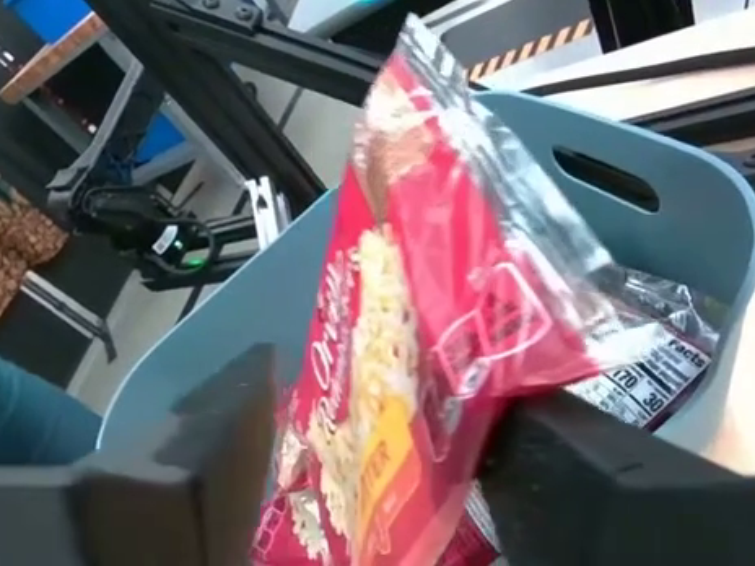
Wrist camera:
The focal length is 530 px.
From the jaws, how far left or right is the bin seen at (693,241) (centimeters)? Tell me briefly. -> That's 13.4 cm right.
Before grasping the popcorn bag seen at (466,321), should you move the gripper right? -> yes
Tell me how far into the scene the popcorn bag seen at (466,321) sits, measured from the camera. Use centimeters. Tell me briefly. -> The camera is 8.4 cm from the popcorn bag seen at (466,321).
Would moving the gripper 12 cm in its pointing direction leave it still before the bin seen at (693,241)? -> no
